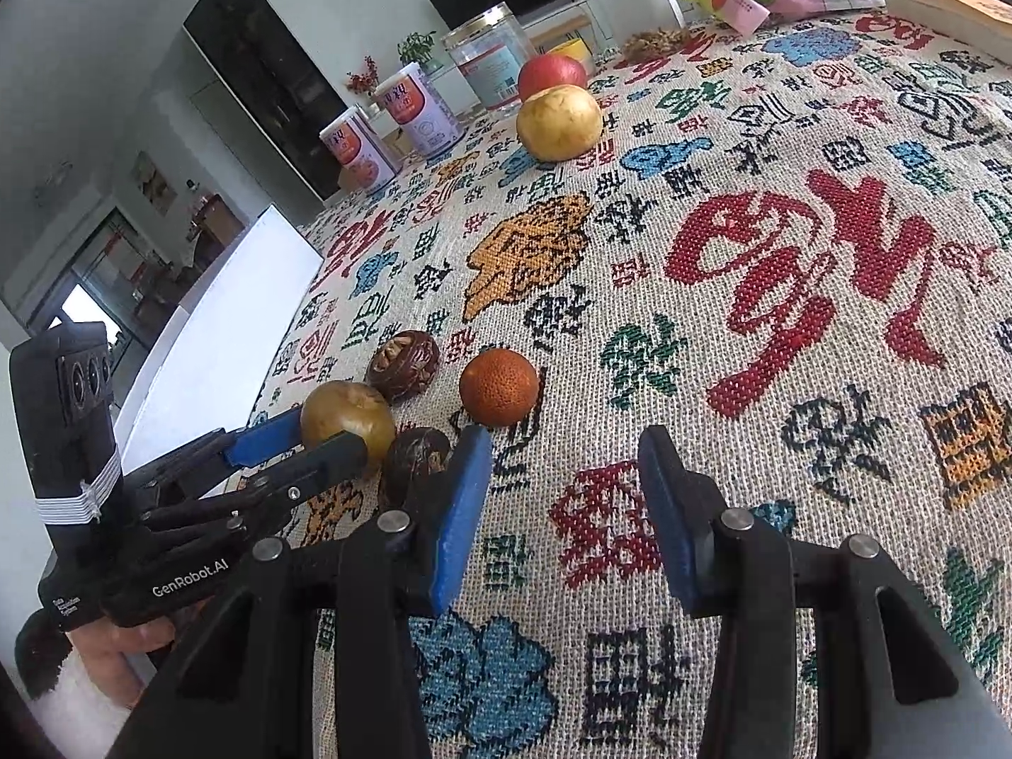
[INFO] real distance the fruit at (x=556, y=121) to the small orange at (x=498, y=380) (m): 0.20
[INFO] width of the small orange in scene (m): 0.03
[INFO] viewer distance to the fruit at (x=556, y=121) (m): 0.28
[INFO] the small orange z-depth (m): 0.16
